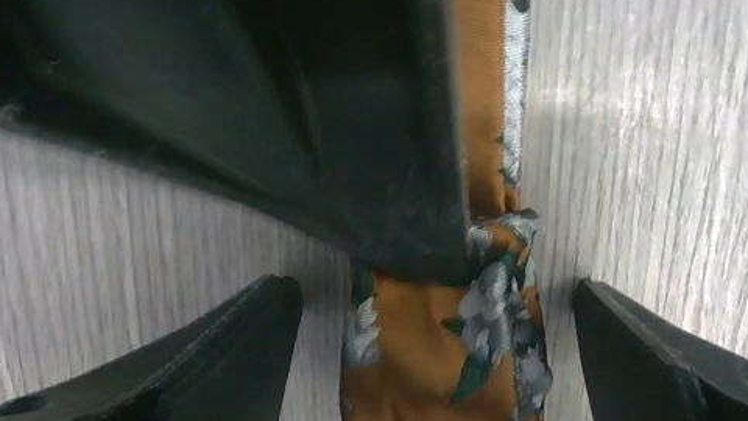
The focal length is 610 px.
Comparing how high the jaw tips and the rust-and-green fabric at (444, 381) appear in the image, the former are higher.
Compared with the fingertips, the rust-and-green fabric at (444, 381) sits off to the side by 0.2 centimetres to the right.
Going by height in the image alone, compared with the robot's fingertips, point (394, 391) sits lower.
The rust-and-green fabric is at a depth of 11.9 centimetres.
